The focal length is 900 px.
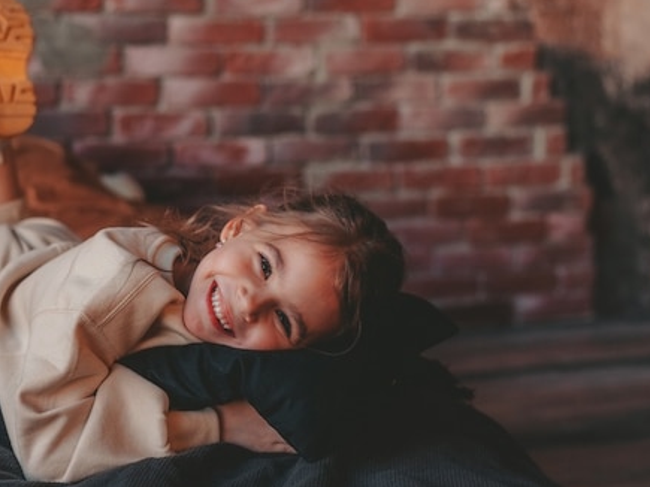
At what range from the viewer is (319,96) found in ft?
7.96

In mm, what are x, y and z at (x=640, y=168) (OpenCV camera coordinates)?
(927, -222, 2690)

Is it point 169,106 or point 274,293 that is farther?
point 169,106

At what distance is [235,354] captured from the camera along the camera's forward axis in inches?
42.6

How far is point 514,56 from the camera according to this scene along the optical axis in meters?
2.52

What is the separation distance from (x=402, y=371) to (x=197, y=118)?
1280 millimetres

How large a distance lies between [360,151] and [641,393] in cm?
95

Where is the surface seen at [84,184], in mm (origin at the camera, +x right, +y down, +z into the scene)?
(-521, -128, 1942)

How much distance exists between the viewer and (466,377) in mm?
2203

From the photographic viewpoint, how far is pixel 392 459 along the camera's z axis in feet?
3.53

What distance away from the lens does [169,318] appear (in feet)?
3.81

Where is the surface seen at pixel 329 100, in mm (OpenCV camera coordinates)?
(12, -385, 2437)

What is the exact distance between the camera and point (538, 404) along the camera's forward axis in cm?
203

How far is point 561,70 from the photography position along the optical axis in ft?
8.50

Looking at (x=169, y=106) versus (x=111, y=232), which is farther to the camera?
(x=169, y=106)

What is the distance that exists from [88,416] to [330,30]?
1.59m

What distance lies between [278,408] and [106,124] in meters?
1.44

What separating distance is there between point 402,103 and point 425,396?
1.35 m

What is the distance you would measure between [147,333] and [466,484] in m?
0.45

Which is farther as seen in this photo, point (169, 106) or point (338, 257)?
point (169, 106)

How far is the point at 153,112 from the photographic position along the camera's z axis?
2.32m
